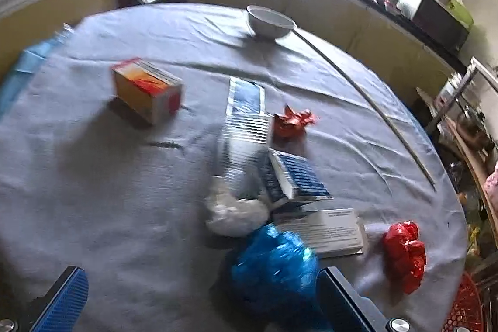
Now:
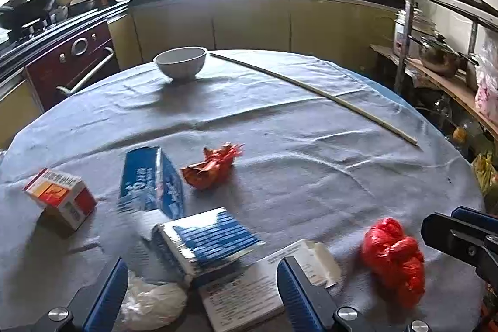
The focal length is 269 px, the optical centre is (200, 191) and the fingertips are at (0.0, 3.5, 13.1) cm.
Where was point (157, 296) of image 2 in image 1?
[255, 207]
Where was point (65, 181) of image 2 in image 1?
[165, 77]
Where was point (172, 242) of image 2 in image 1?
[279, 166]
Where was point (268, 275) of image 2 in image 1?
[326, 224]
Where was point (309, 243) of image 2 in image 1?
[355, 214]
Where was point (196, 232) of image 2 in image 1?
[294, 167]
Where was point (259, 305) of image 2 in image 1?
[316, 244]
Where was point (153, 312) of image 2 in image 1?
[246, 219]
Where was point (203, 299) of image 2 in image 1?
[275, 224]
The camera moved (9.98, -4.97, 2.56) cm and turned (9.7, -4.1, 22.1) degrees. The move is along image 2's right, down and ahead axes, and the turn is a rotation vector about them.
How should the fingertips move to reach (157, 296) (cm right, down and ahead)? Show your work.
In image 1: (255, 207)
Lens distortion: small
Without the rotation = (255, 207) rotated by (-9.7, 4.1, -22.1) degrees = (287, 226)
Shift in x = 287 - 157 = 130 px
Pixels from centre = 287 - 200 = 87 px
Depth = (focal length × move right - pixels from centre × move ahead) / shift = (269 × 9.98 - 87 × 2.56) / 130 = (2684.62 - 222.72) / 130 = 2461.9 / 130 = 18.9 cm
Right of the camera ≈ -3.2 cm
Down from the camera ≈ 7.9 cm
Offset = (right, down, depth) - fingertips = (-3.2, 7.9, 18.9) - (0.0, 3.5, 13.1) = (-3.2, 4.4, 5.8) cm
Is that point where the fingertips would close? no
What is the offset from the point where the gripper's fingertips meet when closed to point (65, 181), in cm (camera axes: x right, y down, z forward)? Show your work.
In image 1: (165, 77)
Lens distortion: too large to triangulate
Depth ≈ 28.3 cm
Right of the camera ≈ -15.6 cm
Down from the camera ≈ -1.1 cm
Offset = (right, down, depth) - fingertips = (-15.6, -1.1, 28.3) - (0.0, 3.5, 13.1) = (-15.6, -4.6, 15.2) cm
Is that point where the fingertips would close? no
